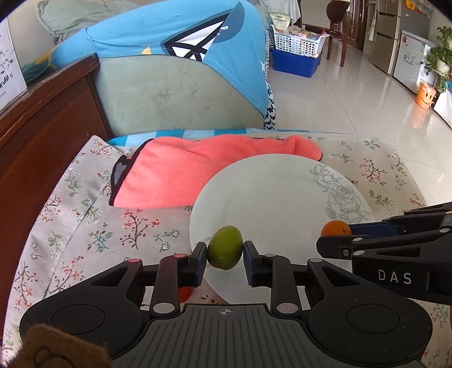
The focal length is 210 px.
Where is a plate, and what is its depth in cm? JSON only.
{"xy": [280, 199], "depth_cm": 23.6}
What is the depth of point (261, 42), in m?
0.257
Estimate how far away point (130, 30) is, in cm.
23.1
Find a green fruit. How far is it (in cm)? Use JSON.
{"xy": [225, 248], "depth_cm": 13.9}
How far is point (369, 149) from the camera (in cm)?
30.2
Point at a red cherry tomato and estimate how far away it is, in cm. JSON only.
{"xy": [187, 293], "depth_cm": 17.1}
